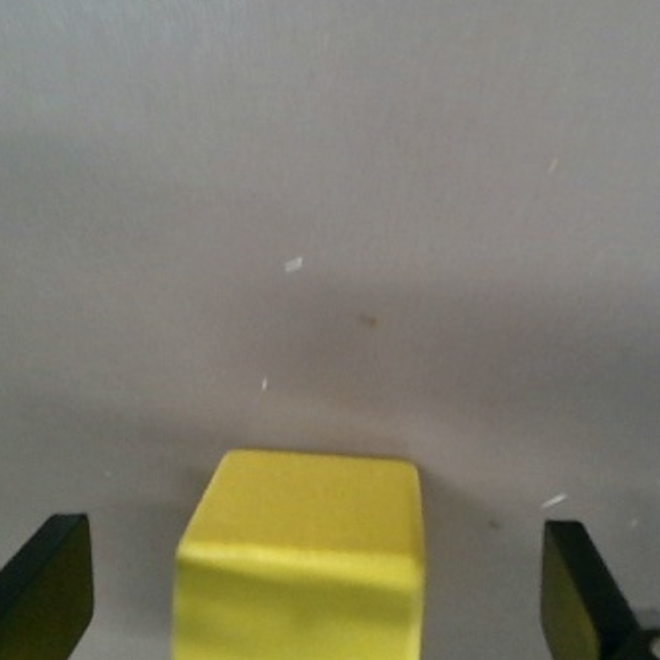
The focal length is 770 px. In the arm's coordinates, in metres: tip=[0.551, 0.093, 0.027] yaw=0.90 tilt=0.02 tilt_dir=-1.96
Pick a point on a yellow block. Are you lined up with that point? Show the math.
Yellow block: at (301, 565)
Where the gripper would land: (324, 539)
Error right in the image ≈ -0.003 m
Error up in the image ≈ 0.004 m
Image right, in the arm's axes = (cos(yaw), sin(yaw)) = (cos(0.90), sin(0.90)) = (0.622, 0.783)
Image up, in the arm's axes = (-sin(yaw), cos(yaw)) = (-0.783, 0.622)
Move = error right × image right + error up × image up = -0.003 × (0.622, 0.783) + 0.004 × (-0.783, 0.622) = (-0.005, 0.000) m
New position = tip + move = (0.551, 0.093) + (-0.005, 0.000) = (0.546, 0.093) m
Length of the move = √((-0.005)² + 0.000²) = 0.005 m
Lined up (within 0.02 m)? 0.005 < 0.02, so yes
